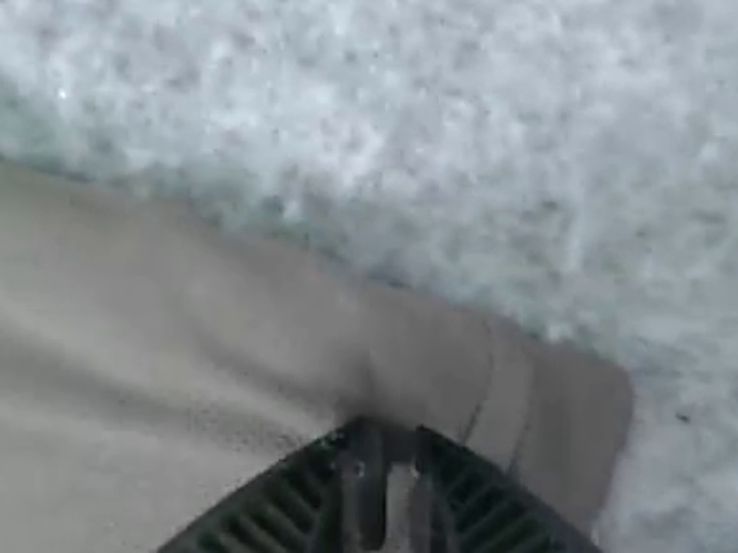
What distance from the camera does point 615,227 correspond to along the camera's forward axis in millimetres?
121

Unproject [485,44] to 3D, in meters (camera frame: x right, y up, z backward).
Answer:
(0.015, 0.030, -0.113)

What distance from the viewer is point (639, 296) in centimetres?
12.4

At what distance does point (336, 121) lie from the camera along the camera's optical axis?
11.8cm

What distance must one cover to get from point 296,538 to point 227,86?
6.0 centimetres

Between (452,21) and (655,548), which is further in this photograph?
(655,548)

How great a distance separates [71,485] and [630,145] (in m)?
0.095

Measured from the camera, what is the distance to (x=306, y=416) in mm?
129

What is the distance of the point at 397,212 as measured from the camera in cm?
12.2

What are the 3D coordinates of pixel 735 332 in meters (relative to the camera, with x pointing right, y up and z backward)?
(0.054, -0.008, -0.125)

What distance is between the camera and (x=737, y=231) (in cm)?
11.9

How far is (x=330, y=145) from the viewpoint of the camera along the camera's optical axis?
120 mm

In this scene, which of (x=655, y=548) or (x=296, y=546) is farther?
(x=655, y=548)

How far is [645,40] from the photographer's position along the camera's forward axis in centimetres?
11.1

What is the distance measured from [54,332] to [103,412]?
1.4cm

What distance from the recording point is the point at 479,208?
121 millimetres

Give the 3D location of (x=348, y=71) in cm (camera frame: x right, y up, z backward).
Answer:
(-0.3, 2.7, -11.5)

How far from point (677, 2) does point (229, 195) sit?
2.56 inches

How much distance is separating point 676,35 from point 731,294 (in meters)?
0.038

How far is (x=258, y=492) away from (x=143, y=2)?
0.065 meters
